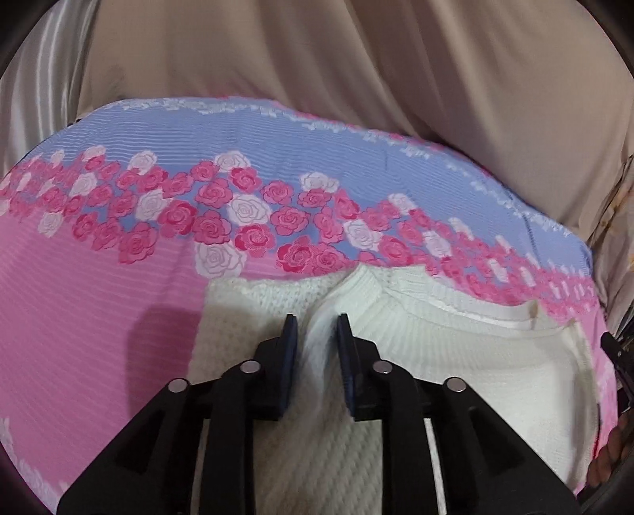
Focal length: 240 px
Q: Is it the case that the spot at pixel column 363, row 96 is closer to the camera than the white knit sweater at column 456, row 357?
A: no
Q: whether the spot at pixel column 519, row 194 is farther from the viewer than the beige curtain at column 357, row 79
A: yes
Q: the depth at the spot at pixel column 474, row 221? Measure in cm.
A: 29.1 centimeters
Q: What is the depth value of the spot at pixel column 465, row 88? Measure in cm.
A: 28.2 centimeters
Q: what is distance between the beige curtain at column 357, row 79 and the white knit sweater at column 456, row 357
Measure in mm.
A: 432 millimeters
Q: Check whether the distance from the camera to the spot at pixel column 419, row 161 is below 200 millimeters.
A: no
